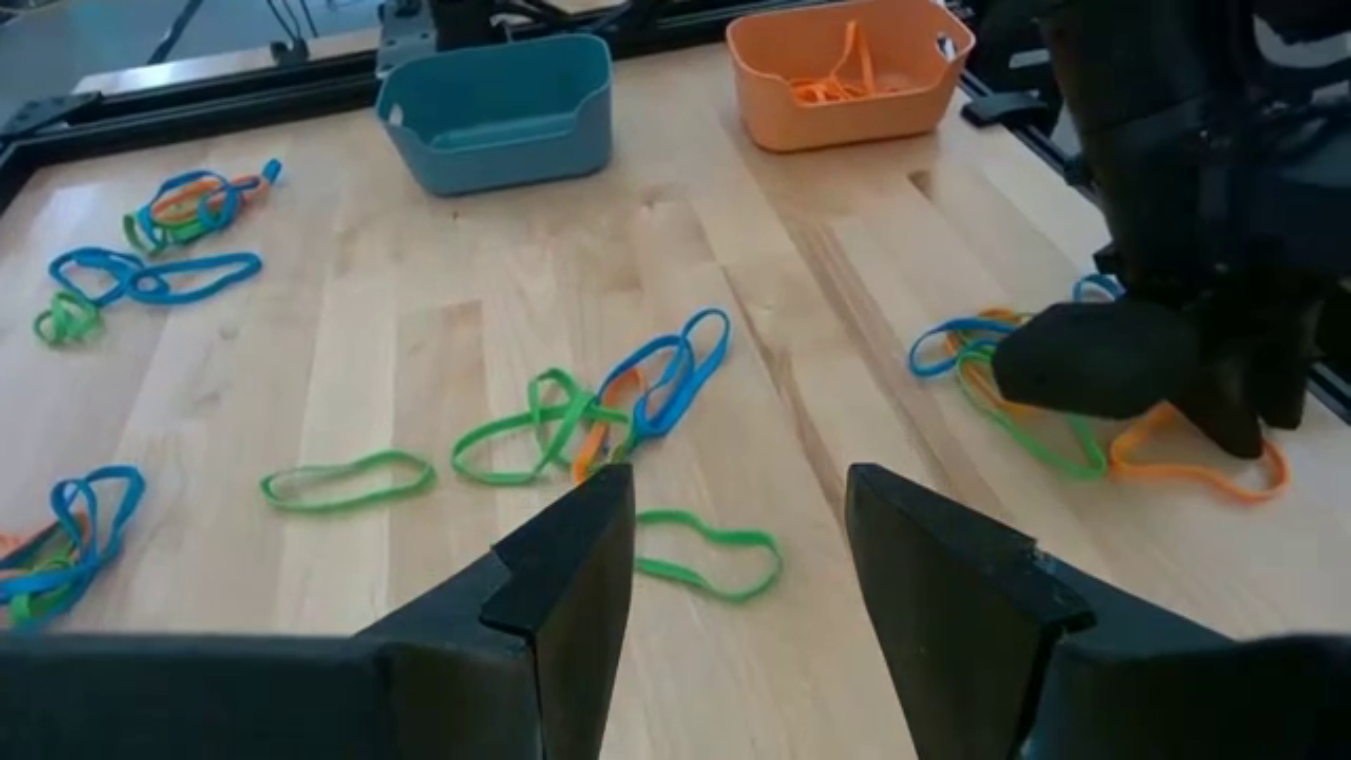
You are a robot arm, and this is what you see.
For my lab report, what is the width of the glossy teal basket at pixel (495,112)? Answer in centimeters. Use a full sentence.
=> The real width of the glossy teal basket at pixel (495,112) is roughly 14.2 cm.
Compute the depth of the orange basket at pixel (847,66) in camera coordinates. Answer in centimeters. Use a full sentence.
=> The camera is separated from the orange basket at pixel (847,66) by 51.2 cm.
